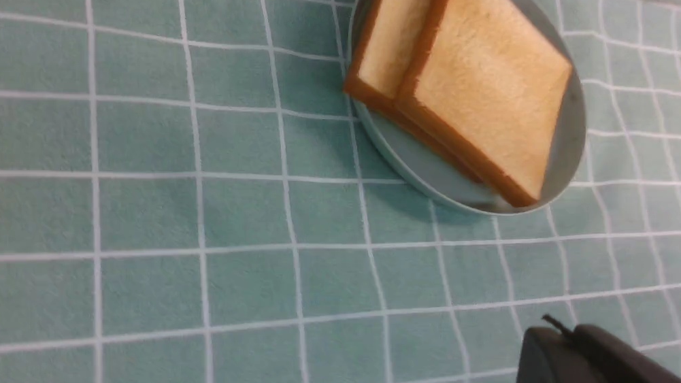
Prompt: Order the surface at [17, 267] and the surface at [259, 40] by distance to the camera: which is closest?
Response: the surface at [17, 267]

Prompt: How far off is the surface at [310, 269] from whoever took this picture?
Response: 31.7 centimeters

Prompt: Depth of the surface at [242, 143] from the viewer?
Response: 31.7 centimeters

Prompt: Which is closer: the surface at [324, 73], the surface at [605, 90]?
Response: the surface at [324, 73]

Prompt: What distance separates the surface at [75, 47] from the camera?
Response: 29.0 centimeters

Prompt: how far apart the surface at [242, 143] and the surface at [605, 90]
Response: 28.4 centimeters

